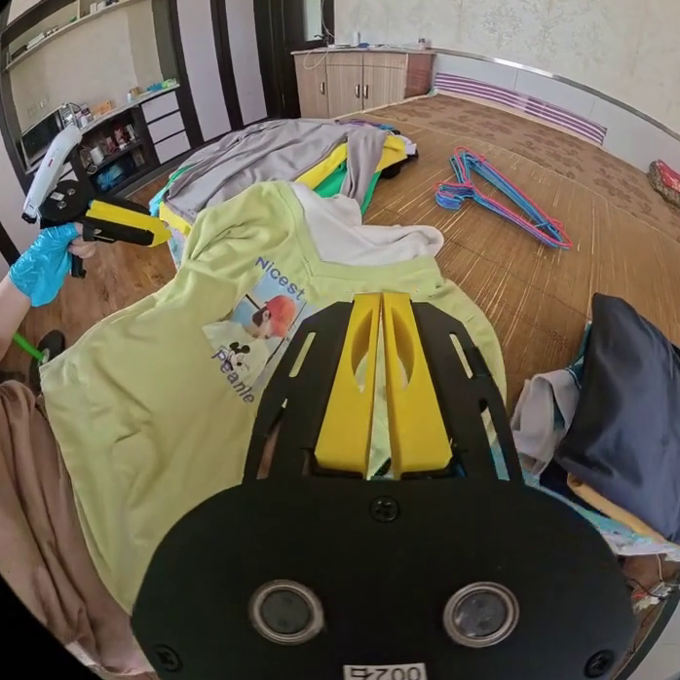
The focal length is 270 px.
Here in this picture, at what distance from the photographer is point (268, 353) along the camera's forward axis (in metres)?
0.460

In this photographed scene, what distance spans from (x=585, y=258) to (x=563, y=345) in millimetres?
338

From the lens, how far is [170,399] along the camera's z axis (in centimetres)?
38.5

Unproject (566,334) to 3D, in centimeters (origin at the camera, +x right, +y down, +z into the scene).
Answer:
(42.9, 0.5, 40.6)

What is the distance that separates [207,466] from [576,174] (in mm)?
1598

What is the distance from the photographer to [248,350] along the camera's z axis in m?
0.464

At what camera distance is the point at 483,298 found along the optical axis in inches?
18.29

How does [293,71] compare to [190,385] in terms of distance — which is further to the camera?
[293,71]

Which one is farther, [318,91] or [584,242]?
[318,91]

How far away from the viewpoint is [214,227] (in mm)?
525

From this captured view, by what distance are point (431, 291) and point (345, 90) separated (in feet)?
7.870

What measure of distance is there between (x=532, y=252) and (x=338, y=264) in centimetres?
46.9

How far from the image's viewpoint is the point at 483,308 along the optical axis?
0.452 metres

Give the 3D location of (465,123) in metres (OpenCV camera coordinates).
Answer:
(0.673, -1.209, 1.102)

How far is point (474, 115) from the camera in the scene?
4.003 ft

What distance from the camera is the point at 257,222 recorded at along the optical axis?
0.544 m

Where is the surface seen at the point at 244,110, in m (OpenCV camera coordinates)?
(-1.374, -2.817, 2.613)

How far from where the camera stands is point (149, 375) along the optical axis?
387 mm

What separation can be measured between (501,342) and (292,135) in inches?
39.19

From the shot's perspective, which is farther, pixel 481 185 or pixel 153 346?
pixel 481 185

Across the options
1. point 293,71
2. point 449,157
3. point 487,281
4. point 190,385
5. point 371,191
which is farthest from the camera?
point 293,71

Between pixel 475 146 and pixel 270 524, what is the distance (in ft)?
4.426

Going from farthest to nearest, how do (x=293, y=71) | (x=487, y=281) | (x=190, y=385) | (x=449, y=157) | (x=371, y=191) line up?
(x=293, y=71)
(x=449, y=157)
(x=371, y=191)
(x=487, y=281)
(x=190, y=385)
